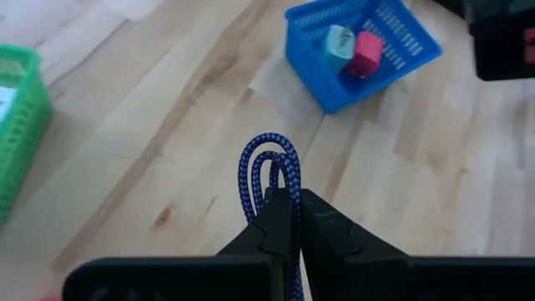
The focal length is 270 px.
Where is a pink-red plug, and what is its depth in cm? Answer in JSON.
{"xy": [363, 65], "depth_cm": 30.4}
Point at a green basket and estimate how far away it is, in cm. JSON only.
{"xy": [25, 100], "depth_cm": 18.8}
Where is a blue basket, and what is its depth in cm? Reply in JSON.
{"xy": [381, 17], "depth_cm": 33.0}
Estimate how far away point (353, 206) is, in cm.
26.5
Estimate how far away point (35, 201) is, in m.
0.200
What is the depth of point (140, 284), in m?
0.035
